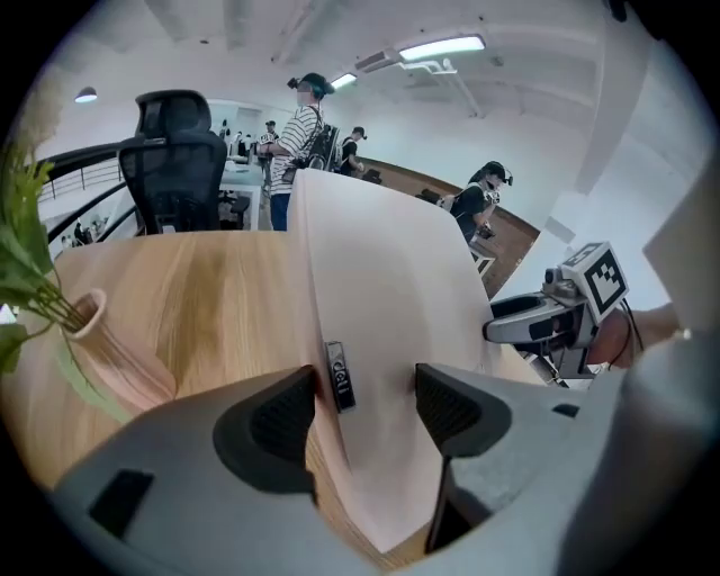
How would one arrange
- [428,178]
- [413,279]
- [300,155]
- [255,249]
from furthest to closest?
[428,178], [300,155], [255,249], [413,279]

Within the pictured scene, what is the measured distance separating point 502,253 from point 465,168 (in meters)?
1.587

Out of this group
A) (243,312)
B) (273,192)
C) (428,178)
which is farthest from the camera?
(428,178)

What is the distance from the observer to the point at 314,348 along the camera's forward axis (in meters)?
0.082

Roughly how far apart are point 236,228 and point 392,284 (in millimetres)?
1159

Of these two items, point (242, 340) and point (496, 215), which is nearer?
point (242, 340)

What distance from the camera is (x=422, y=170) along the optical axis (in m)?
2.973

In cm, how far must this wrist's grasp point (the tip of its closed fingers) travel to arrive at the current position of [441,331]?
5.4

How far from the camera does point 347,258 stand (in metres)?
0.100

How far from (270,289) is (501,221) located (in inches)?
122.61

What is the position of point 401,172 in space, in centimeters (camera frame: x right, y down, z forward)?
(88.6, -252.1, 340.2)

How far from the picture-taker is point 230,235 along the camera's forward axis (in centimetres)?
37.1

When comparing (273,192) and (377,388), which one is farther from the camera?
(273,192)

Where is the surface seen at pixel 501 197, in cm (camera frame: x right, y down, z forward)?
(214.6, -133.2, 201.4)

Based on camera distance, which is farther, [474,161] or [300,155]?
[474,161]

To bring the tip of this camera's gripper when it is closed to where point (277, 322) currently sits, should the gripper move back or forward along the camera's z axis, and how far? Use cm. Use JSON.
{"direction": "forward", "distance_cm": 13.2}

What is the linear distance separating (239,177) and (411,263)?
145.1cm

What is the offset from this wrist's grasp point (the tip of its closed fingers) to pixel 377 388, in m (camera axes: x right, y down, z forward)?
(0.000, 0.004, -0.026)

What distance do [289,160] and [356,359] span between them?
4.255 feet

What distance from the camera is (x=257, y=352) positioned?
194 millimetres

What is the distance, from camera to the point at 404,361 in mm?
97

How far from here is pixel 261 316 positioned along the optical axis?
238 millimetres

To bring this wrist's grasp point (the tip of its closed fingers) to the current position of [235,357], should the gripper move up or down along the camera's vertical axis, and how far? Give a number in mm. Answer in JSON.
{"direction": "down", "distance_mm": 40}

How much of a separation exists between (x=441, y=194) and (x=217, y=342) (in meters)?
3.570

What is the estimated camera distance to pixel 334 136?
2.996ft

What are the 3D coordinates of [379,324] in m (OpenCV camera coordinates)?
(0.010, 0.024, 0.097)

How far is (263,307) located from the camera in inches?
9.95
